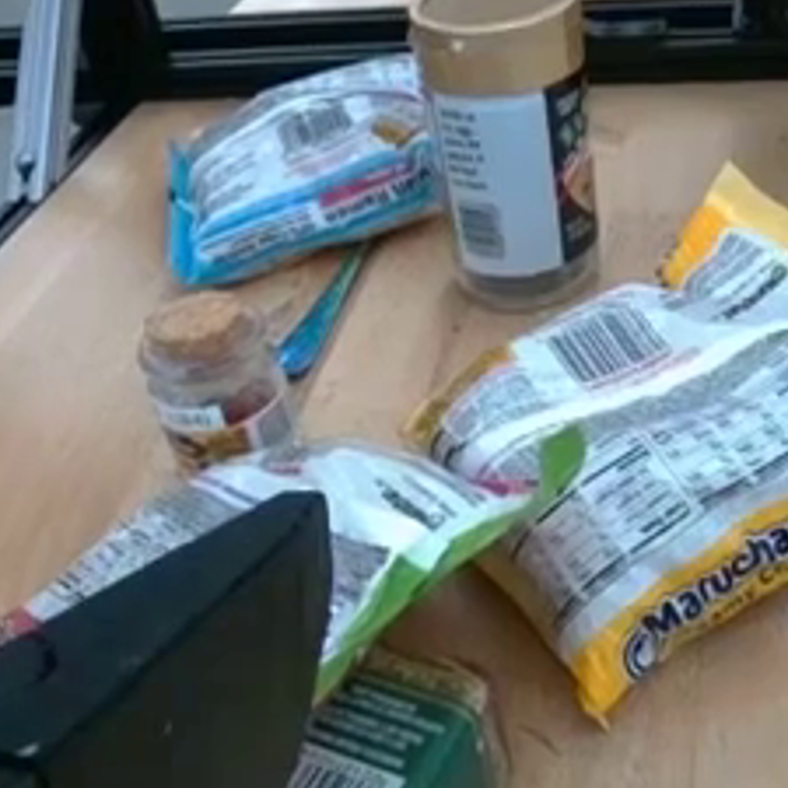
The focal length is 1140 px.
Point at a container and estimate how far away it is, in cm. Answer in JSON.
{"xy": [502, 15], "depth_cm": 38.2}
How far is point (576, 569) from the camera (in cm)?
27.7
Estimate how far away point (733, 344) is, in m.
0.321
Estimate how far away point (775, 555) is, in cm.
28.8
